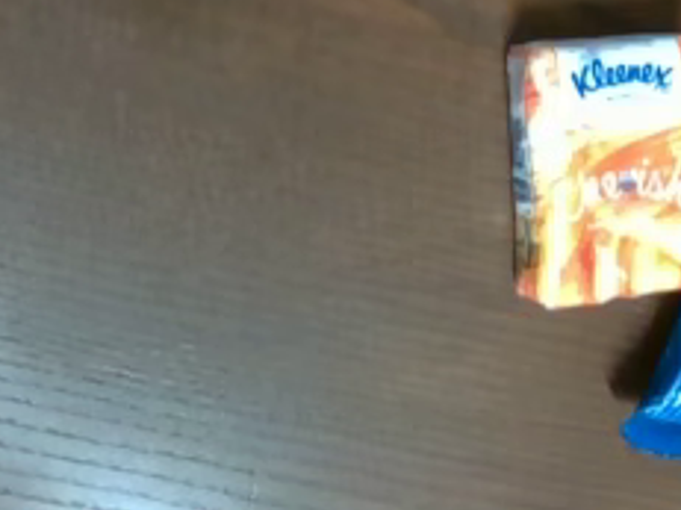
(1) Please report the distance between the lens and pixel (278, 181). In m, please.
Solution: Looks like 0.280 m.
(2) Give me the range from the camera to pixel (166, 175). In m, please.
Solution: Pixel (166, 175) sits about 0.273 m away.
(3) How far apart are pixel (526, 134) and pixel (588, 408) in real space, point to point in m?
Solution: Just about 0.102 m.
